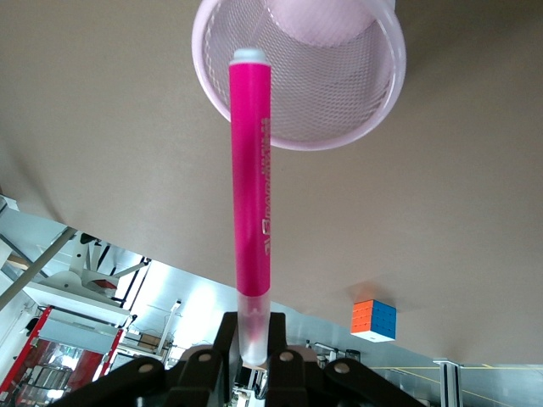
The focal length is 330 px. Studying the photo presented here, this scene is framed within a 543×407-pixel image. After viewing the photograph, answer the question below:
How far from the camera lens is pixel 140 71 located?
0.272 m

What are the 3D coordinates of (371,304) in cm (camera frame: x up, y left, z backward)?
(-18.1, -18.0, -60.8)

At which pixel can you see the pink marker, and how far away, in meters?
(253,186), 0.107 meters

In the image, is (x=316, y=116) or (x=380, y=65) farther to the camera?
(x=316, y=116)

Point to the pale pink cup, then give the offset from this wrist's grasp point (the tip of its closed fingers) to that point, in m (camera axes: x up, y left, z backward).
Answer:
(339, 110), offset (0.113, -0.045, -0.007)

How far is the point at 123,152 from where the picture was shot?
0.375 m

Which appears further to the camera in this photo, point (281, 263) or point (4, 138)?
point (281, 263)

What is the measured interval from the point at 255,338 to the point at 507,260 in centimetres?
38.8

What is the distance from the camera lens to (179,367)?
118 mm

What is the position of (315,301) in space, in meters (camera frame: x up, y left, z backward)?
(-0.197, -0.086, -0.685)

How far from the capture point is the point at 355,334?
0.619 metres

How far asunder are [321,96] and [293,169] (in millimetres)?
156

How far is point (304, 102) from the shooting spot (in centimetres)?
18.2

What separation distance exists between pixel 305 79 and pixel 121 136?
0.243 m

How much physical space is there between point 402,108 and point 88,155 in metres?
0.357

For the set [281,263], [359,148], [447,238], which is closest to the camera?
[359,148]

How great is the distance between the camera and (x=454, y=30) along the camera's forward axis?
0.195 metres

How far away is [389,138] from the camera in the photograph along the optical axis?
276 mm

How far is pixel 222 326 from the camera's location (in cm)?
14.4
